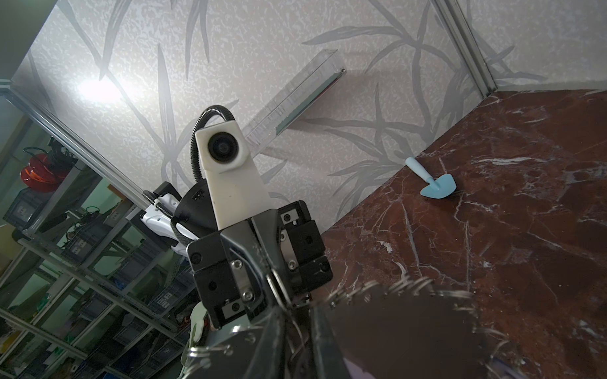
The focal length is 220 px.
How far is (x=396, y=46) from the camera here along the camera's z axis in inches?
25.57

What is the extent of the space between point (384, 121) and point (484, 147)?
0.27m

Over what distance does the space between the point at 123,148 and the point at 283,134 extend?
50.7 cm

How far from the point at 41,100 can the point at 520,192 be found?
1.19 metres

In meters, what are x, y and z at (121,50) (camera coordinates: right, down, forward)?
(-0.507, -0.364, 0.598)

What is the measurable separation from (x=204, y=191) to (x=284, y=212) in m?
0.10

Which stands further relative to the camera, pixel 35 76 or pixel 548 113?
pixel 35 76

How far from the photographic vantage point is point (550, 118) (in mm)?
462

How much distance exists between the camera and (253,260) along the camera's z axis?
0.381ft

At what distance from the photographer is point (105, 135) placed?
0.67 metres

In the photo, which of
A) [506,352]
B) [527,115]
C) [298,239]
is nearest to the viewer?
[298,239]

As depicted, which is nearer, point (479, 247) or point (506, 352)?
point (506, 352)

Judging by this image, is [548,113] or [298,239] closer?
[298,239]

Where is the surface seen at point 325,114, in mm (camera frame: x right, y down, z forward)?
(67, -219, 698)

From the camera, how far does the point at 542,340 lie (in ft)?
0.88

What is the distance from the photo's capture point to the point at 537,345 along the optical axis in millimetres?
268

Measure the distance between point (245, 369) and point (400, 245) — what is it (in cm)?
47.6

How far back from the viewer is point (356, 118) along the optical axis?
710mm

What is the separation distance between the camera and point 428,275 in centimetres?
41.3

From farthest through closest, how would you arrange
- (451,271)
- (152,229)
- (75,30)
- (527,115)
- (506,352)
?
(75,30)
(527,115)
(451,271)
(152,229)
(506,352)

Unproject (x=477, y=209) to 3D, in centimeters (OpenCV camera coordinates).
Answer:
(32.7, 3.6, 43.3)

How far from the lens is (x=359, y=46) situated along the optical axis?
64.3 cm

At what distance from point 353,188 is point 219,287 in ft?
2.20
